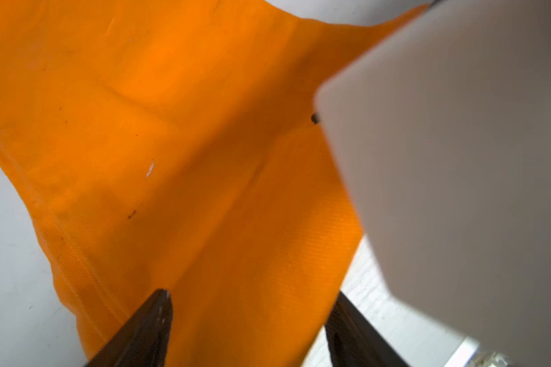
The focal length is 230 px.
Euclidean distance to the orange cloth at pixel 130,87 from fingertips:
198 millimetres.
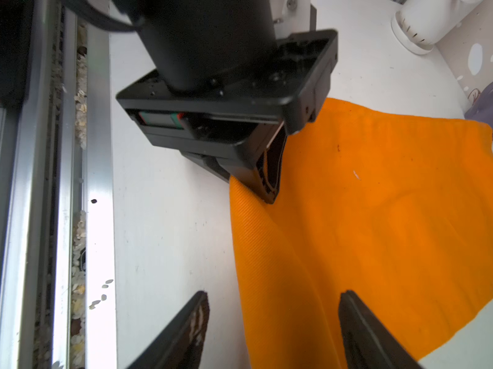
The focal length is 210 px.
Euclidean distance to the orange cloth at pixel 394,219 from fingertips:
207 millimetres.
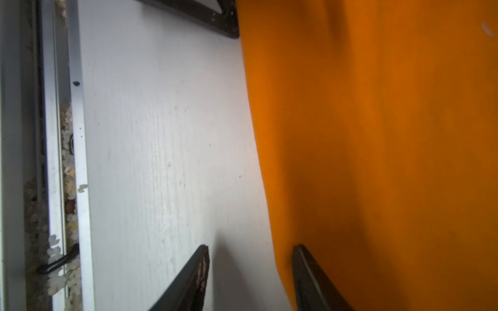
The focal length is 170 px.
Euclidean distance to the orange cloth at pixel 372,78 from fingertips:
125 millimetres.
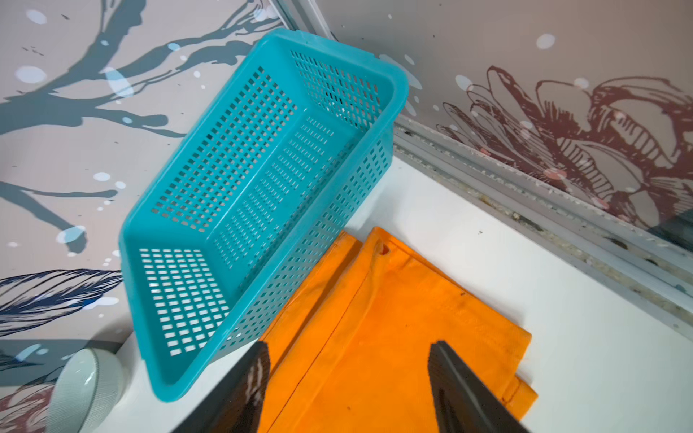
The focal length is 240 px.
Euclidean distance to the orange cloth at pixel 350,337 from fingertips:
185 millimetres.
